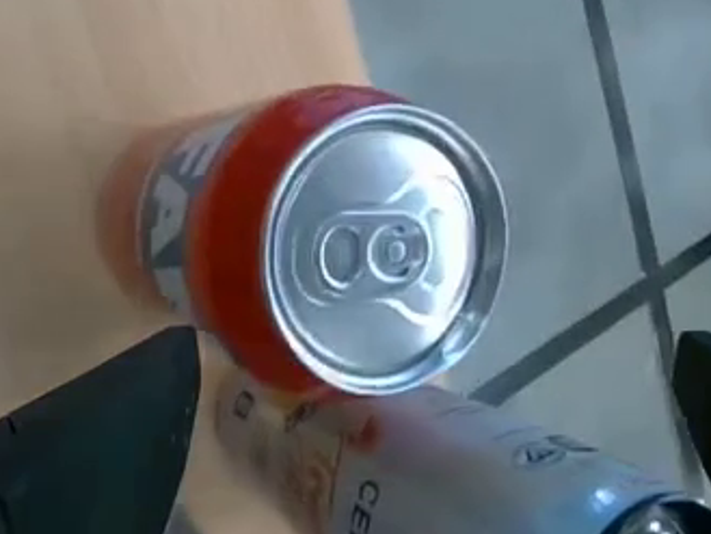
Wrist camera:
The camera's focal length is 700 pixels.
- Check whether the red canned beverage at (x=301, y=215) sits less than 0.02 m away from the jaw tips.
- no
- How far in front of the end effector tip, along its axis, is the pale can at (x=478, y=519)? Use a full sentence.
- The forward distance from the fingertips along the gripper's axis to the pale can at (x=478, y=519) is 1.0 cm.
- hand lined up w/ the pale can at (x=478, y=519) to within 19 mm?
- no
